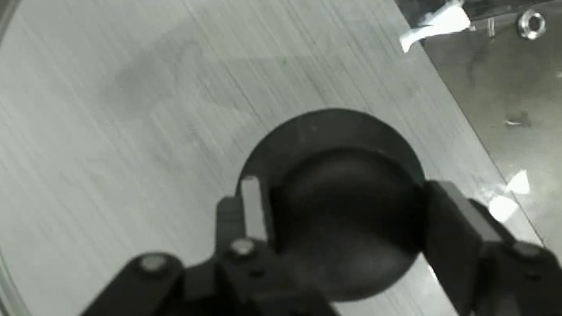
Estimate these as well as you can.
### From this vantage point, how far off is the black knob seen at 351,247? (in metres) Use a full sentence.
Seen from the camera, the black knob seen at 351,247 lies at a depth of 0.162 meters.

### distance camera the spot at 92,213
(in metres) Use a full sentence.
Measured from the camera, the spot at 92,213 is 0.267 meters away.

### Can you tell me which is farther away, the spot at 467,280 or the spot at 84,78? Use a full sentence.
Of the spot at 467,280 and the spot at 84,78, the more distant from the viewpoint is the spot at 84,78.

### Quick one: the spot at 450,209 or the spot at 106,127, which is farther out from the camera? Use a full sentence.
From the camera's viewpoint, the farther of the spot at 106,127 and the spot at 450,209 is the spot at 106,127.

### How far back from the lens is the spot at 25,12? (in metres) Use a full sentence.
From where the picture was taken, the spot at 25,12 is about 0.250 meters away.

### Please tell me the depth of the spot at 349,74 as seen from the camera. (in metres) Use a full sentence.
The spot at 349,74 has a depth from the camera of 0.269 meters.

